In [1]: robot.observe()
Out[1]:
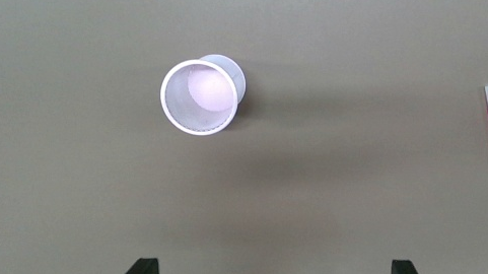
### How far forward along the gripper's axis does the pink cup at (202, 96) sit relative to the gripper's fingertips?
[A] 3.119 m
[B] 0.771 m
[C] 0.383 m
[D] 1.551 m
C

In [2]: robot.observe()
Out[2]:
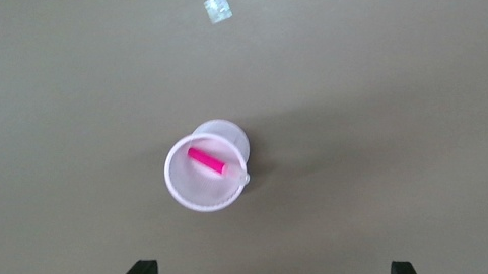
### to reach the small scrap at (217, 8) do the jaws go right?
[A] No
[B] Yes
A

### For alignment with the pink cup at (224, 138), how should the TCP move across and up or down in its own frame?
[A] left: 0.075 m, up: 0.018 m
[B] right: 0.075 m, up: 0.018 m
A

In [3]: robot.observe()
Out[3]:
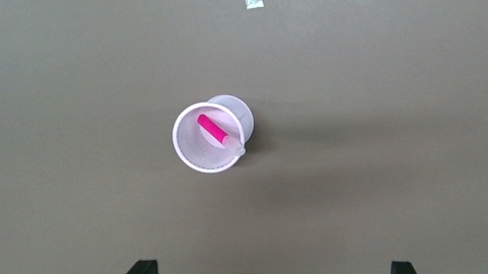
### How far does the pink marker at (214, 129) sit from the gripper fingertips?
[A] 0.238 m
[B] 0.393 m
B

